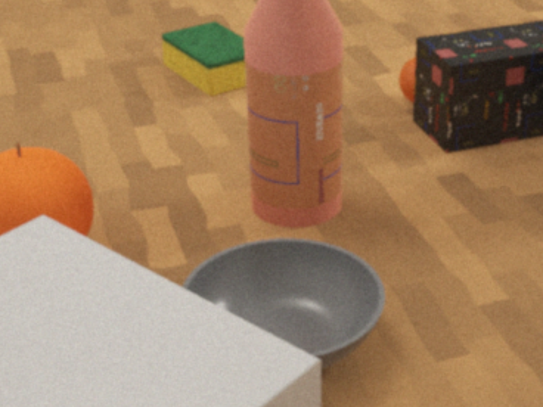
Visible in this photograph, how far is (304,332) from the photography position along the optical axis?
1.898ft

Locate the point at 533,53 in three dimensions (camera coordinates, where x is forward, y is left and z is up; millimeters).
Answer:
(749, -201, 115)

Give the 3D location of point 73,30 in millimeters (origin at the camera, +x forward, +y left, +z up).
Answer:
(1025, 204, 178)

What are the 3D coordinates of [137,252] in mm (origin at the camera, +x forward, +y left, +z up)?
(664, 88, -32)

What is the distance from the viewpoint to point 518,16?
3.382 ft

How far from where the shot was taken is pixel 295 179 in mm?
665

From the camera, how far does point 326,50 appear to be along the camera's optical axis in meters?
0.63

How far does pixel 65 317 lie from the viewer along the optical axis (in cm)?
47.1

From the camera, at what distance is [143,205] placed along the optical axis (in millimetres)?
716

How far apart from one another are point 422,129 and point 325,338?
28.4 centimetres

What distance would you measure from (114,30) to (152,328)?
0.62 m

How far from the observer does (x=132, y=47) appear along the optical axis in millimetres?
979

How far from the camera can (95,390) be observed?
1.402 feet

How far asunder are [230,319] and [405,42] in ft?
1.88

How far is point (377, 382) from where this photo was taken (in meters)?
0.55
